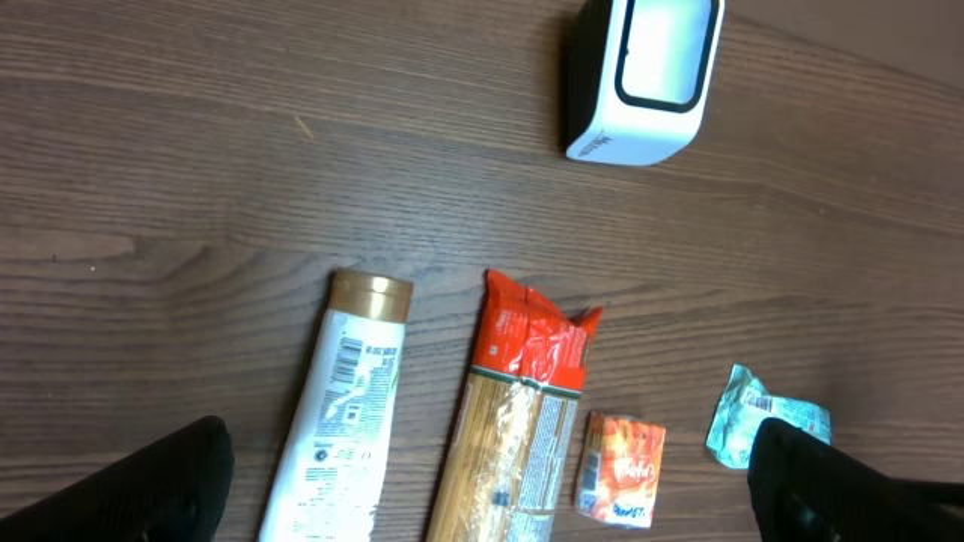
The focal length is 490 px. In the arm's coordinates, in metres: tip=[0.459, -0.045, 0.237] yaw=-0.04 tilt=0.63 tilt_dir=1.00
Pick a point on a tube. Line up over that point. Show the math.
Tube: at (329, 479)
Going straight down, the gripper lands at: (360, 356)
Error right in the image: about -0.014 m
Error up in the image: about -0.073 m
Image right, in the arm's axes = (cos(yaw), sin(yaw)) = (cos(-0.04), sin(-0.04)) = (0.999, -0.040)
Image up, in the arm's axes = (-sin(yaw), cos(yaw)) = (0.040, 0.999)
Move = error right * image right + error up * image up = -0.014 * (0.999, -0.040) + (-0.073) * (0.040, 0.999) = (-0.017, -0.072) m
New position = tip + move = (0.459, -0.045) + (-0.017, -0.072) = (0.442, -0.117) m
Distance to move = sqrt((-0.017)^2 + (-0.072)^2) = 0.074 m
Lined up before moving (within 0.02 m)? 0.074 >= 0.02, so no
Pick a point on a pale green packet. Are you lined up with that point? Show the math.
Pale green packet: at (747, 405)
Going straight down, the gripper lands at: (360, 356)
Error right in the image: about 0.342 m
Error up in the image: about -0.055 m
Image right, in the arm's axes = (cos(yaw), sin(yaw)) = (cos(-0.04), sin(-0.04)) = (0.999, -0.040)
Image up, in the arm's axes = (-sin(yaw), cos(yaw)) = (0.040, 0.999)
Move = error right * image right + error up * image up = 0.342 * (0.999, -0.040) + (-0.055) * (0.040, 0.999) = (0.339, -0.069) m
New position = tip + move = (0.459, -0.045) + (0.339, -0.069) = (0.798, -0.114) m
Distance to move = sqrt(0.339^2 + (-0.069)^2) = 0.346 m
Lined up (within 0.02 m)? 0.346 >= 0.02, so no
